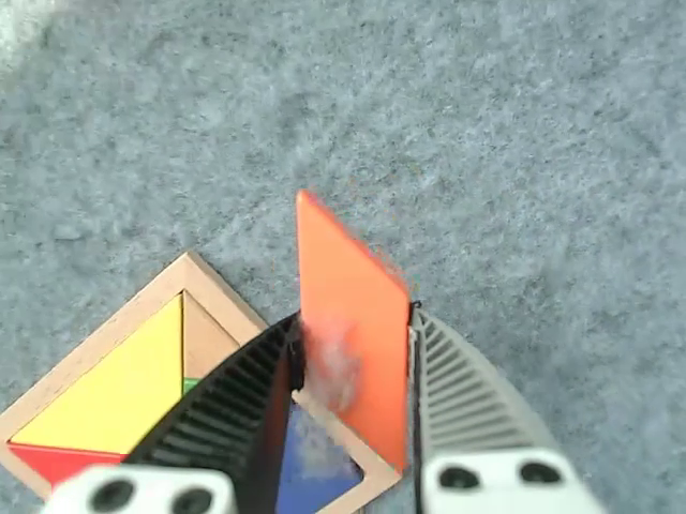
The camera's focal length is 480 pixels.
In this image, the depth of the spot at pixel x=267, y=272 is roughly 17.8 centimetres.
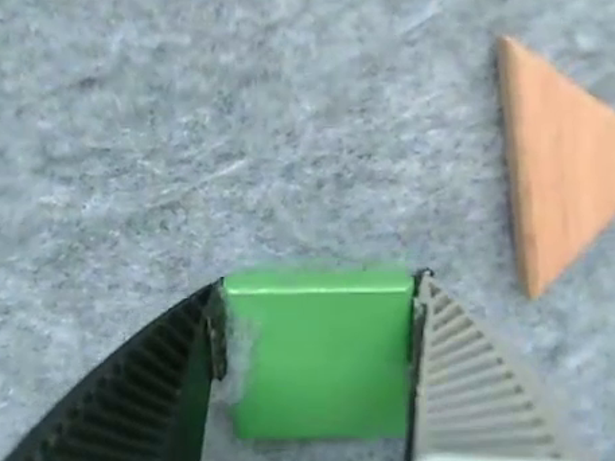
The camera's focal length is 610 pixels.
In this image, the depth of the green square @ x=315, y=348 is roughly 12.2 centimetres.
